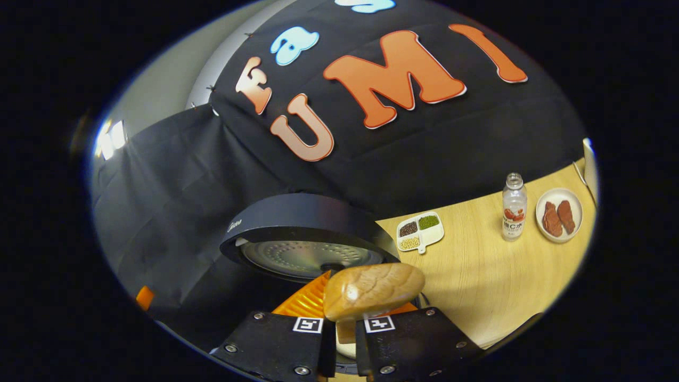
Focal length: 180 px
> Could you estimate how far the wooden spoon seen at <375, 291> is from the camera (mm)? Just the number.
63
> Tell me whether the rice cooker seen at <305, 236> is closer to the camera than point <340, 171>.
Yes
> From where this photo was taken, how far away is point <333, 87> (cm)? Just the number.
48.0
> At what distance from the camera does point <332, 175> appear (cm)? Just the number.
72.8
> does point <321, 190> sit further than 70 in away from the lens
No
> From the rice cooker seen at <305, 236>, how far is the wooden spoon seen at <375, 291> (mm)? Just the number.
67
